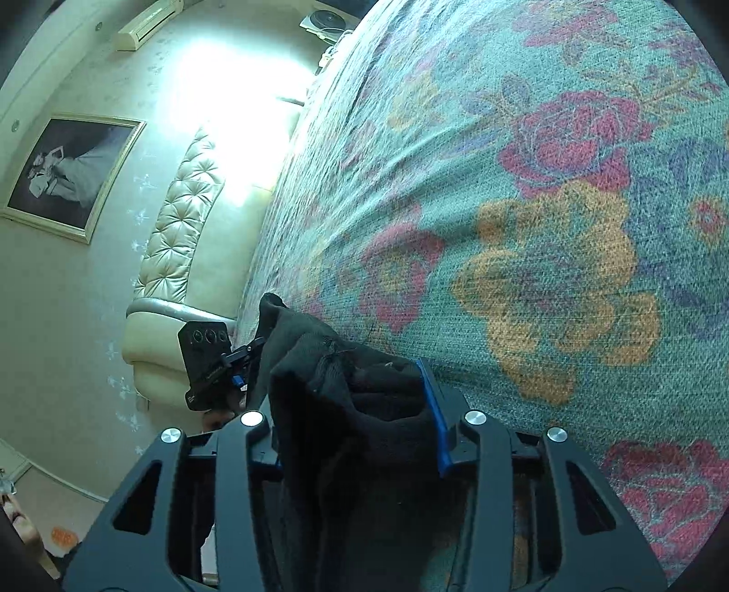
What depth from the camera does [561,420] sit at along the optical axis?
6.6 centimetres

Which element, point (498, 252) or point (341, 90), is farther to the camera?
point (341, 90)

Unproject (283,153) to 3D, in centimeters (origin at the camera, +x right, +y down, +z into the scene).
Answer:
(-41.0, -72.3, 126.3)

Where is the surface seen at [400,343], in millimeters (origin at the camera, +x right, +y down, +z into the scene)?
(20, 26, 153)

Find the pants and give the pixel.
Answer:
[346,396]

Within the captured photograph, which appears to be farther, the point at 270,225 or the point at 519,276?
the point at 270,225

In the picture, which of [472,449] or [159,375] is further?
[159,375]

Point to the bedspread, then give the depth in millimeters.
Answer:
[524,205], 97 millimeters

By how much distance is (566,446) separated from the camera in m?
0.054

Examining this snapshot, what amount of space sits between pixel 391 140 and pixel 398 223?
101mm

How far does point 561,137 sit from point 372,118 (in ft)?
0.870

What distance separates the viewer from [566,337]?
0.238 feet

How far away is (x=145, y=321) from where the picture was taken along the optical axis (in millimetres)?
957

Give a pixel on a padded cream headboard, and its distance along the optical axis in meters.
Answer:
(178, 228), 1.093 meters

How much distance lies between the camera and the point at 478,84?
0.132 metres

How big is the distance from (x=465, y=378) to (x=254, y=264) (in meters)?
1.040

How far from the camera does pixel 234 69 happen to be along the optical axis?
134.3cm

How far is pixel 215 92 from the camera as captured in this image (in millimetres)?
1292

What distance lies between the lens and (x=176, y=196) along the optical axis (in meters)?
1.119
